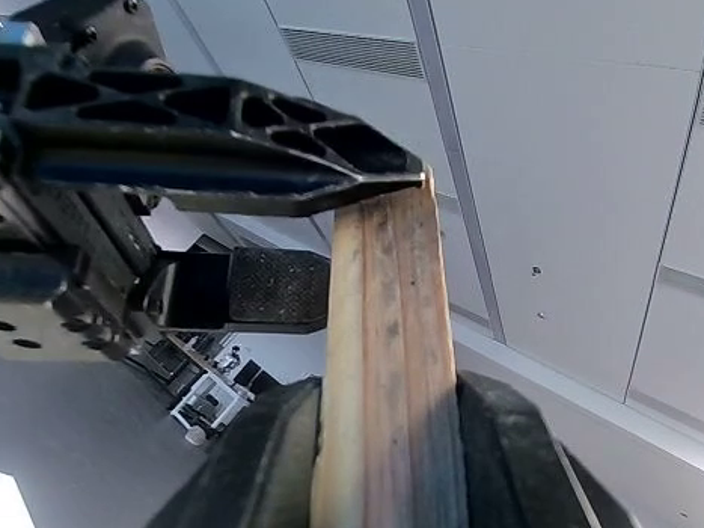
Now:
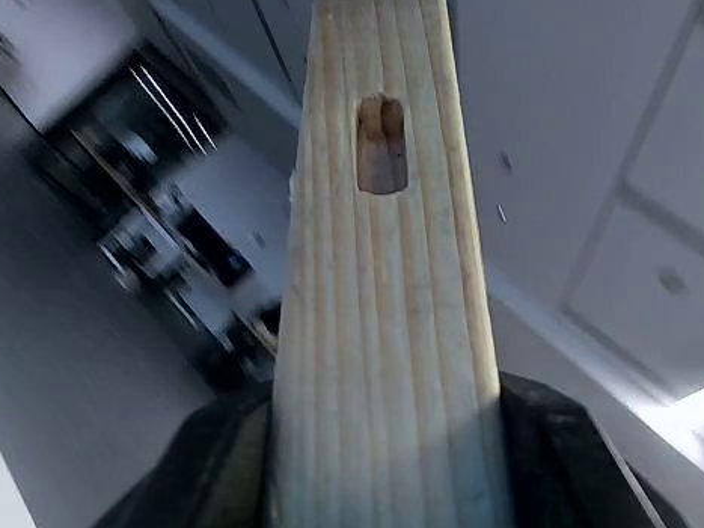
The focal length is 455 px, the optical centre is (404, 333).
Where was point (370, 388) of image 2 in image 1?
moved
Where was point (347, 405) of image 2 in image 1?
moved
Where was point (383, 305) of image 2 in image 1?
moved
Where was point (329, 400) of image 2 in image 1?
moved
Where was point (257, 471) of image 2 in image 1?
on the gripper
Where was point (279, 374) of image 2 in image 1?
on the gripper
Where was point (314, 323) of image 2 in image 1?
moved
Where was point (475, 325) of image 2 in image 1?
moved
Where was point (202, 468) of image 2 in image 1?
on the gripper
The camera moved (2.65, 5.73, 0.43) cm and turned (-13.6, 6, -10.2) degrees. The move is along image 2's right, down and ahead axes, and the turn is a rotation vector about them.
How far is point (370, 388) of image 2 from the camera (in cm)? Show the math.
Same point in image 1: it moved, so can't triangulate
Depth by eye ≈ 8.0 cm
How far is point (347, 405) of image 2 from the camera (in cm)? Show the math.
Same point in image 1: it moved, so can't triangulate
Depth by eye ≈ 7.9 cm
